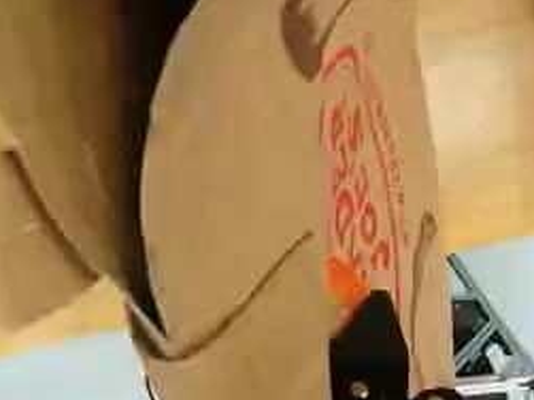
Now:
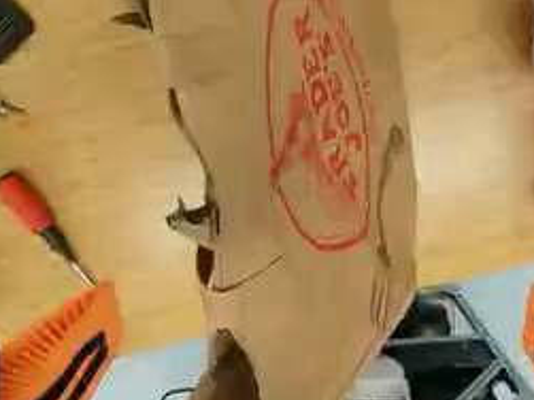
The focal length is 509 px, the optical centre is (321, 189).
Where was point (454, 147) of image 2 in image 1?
[459, 110]
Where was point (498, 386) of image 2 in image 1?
[492, 348]
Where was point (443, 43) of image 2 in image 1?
out of view
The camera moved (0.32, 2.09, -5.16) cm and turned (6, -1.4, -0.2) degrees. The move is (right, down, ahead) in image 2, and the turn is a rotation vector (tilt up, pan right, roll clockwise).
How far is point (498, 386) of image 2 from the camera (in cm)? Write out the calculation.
Same point in image 1: (492, 348)
Lens distortion: small
Corrected for the turn = (492, 348) rotated by (-6, 1.4, 0.2) degrees = (512, 411)
Parallax in y = 411 − 386 = 25 px
Pixels from centre = 411 − 189 = 222 px
Depth = (focal length × move down − pixels from centre × move ahead) ÷ parallax = (509 × 2.09 − 222 × (-5.16)) ÷ 25 = (1063.81 − (-1145.52)) ÷ 25 = 2209.33 ÷ 25 = 88.4 cm
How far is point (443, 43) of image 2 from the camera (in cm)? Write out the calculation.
Same point in image 1: out of view, so can't triangulate
Depth by eye ≈ 51.4 cm
